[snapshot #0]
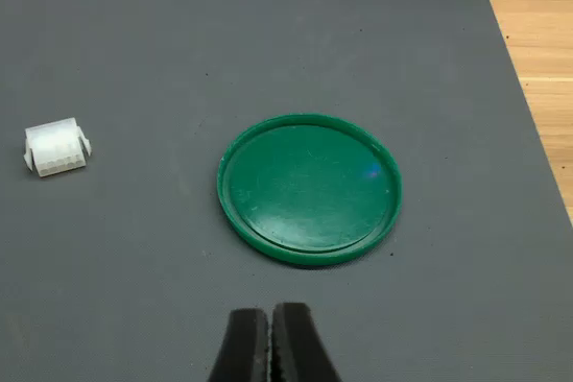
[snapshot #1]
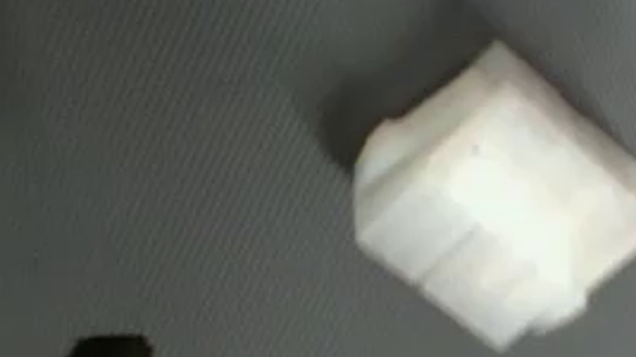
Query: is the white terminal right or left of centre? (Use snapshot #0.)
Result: left
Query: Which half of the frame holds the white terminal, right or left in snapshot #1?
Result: right
